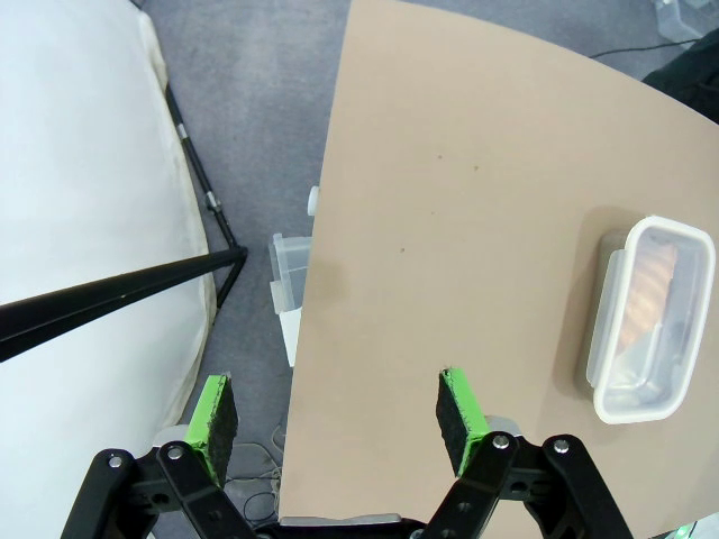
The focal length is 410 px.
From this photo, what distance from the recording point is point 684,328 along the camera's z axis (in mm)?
360

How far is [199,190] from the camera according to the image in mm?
1183

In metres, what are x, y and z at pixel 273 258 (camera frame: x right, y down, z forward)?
(-0.255, -0.050, 1.195)

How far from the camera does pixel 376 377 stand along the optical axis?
0.352m

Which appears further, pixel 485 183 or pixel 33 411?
pixel 33 411

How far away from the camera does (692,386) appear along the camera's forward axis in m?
0.379

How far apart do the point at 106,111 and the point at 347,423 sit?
853 mm

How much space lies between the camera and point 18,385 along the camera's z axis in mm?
414

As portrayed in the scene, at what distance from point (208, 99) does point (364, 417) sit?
1.159 metres

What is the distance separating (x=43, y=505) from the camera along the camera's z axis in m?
0.429

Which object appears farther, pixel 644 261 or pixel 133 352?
pixel 133 352

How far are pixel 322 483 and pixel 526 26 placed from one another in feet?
4.807

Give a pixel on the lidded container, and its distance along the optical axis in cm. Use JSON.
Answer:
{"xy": [646, 320], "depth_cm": 36.1}

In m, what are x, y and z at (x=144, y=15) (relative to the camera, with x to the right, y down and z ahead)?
(-0.731, -0.886, 1.049)

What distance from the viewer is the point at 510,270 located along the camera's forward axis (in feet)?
1.134

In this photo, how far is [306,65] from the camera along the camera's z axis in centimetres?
115.3

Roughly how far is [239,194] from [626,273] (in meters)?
1.106

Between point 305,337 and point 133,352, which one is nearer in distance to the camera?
point 305,337
